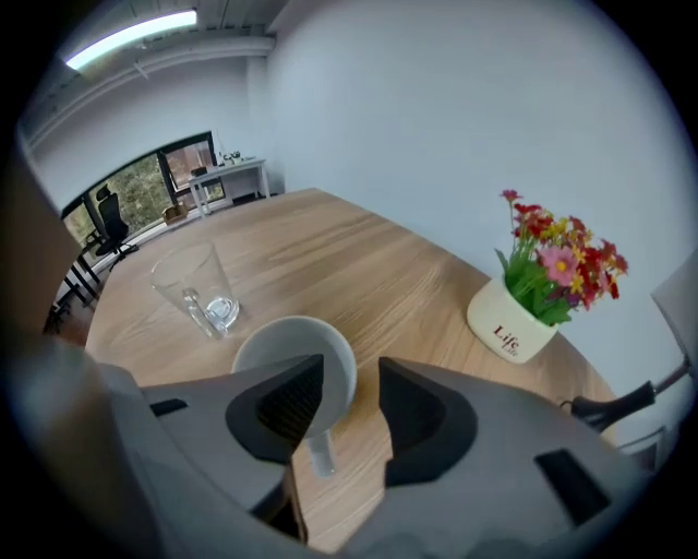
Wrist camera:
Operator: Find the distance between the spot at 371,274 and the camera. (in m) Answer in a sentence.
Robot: Along the camera's viewing axis, the spot at 371,274 is 0.276m out.
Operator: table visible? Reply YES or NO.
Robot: YES
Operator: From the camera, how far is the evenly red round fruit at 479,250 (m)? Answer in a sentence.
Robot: This photo doesn't show any evenly red round fruit.
